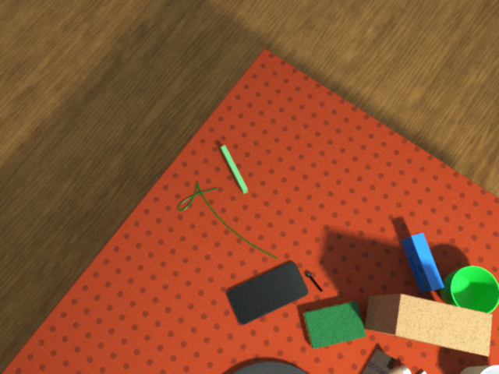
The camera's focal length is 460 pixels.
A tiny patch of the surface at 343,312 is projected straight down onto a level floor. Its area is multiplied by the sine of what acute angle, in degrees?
90°
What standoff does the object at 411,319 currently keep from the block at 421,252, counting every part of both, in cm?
3 cm
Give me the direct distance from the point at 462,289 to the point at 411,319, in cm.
25 cm
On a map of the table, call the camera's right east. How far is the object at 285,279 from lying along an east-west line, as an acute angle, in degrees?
24°
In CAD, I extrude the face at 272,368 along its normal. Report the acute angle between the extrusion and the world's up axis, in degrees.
8°
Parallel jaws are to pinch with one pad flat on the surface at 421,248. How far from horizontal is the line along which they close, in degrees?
89°
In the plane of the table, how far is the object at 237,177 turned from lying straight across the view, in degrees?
63°
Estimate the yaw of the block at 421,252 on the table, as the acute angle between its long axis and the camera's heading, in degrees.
15°
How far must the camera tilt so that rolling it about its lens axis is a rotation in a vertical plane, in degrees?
75°
